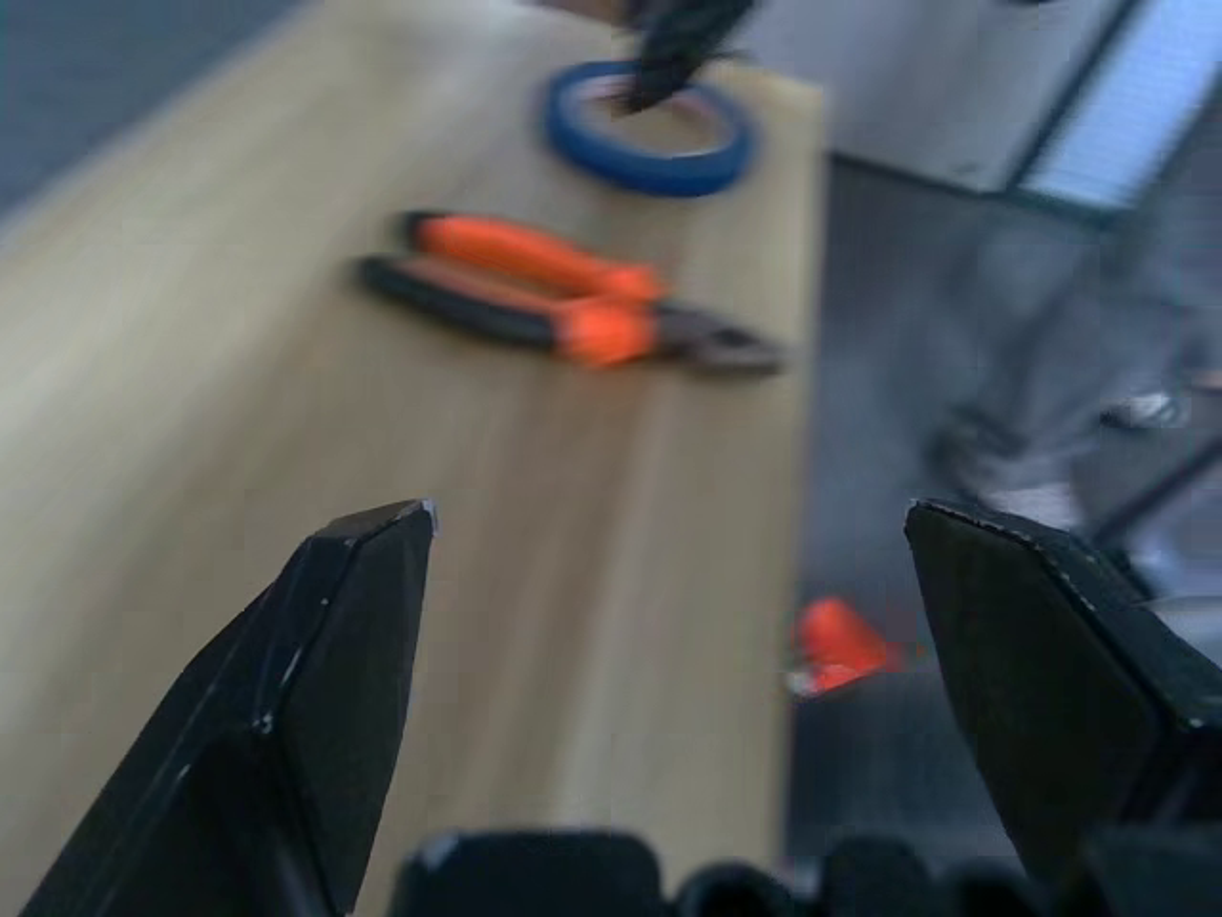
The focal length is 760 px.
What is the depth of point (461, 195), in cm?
33.3
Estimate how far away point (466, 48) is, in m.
0.42
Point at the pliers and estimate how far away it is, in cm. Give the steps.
Pixel: (499, 277)
Edge pixels: (406, 250), (782, 366)
Size in pixels = sqrt((782 - 406)^2 + (366 - 250)^2) = 393 px
Real size: about 15.5 cm
Distance = focal length * real size / size in pixels = 760 * 15.5 / 393 = 30.0 cm
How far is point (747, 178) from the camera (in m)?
0.38
